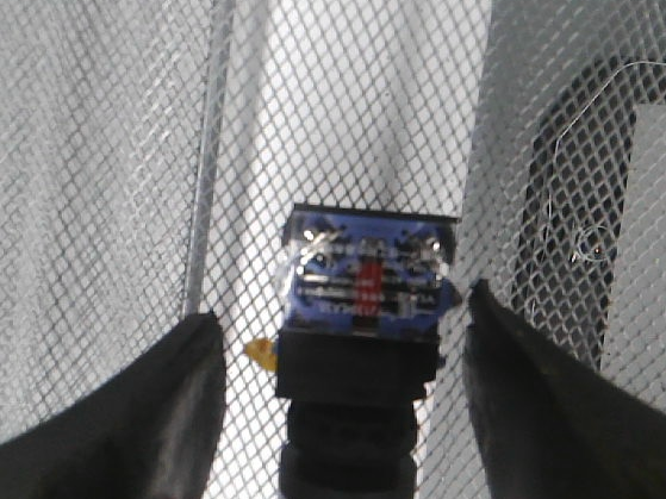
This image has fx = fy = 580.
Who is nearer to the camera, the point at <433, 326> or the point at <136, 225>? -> point at <433, 326>
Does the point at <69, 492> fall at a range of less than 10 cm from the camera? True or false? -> true
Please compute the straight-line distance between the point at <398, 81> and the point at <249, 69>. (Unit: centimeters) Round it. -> 6
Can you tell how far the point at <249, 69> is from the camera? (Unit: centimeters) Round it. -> 22
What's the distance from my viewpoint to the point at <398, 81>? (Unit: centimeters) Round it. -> 22
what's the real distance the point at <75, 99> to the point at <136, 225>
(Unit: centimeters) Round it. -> 5
